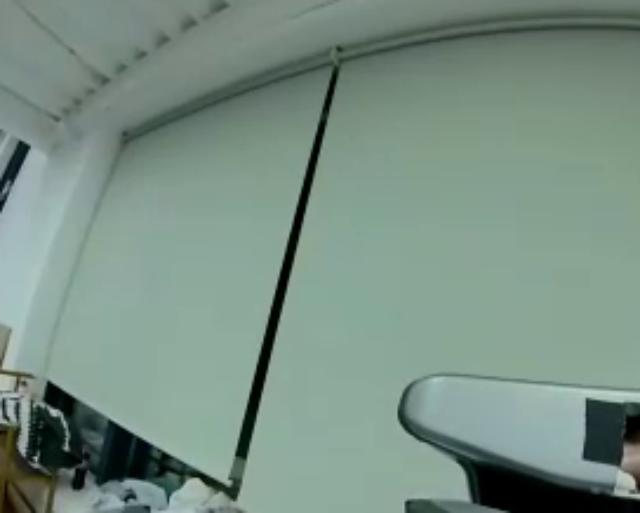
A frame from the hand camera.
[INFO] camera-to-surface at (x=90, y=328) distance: 176 centimeters
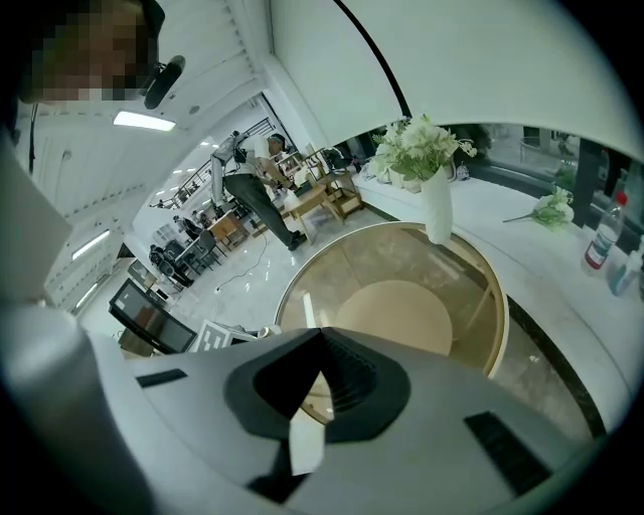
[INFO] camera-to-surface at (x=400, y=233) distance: 50 centimeters
